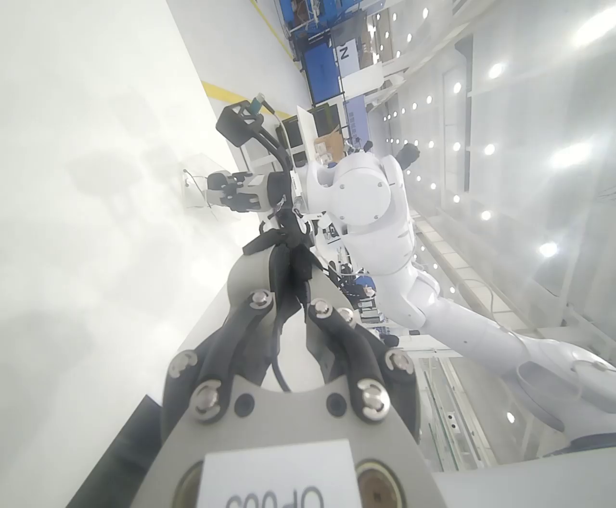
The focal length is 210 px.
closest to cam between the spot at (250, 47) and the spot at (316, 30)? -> spot at (250, 47)
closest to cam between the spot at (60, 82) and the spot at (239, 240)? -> spot at (60, 82)
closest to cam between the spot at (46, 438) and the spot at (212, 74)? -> spot at (46, 438)
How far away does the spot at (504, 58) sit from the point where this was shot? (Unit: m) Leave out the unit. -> 4.60
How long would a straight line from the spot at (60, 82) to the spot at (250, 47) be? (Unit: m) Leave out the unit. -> 3.40
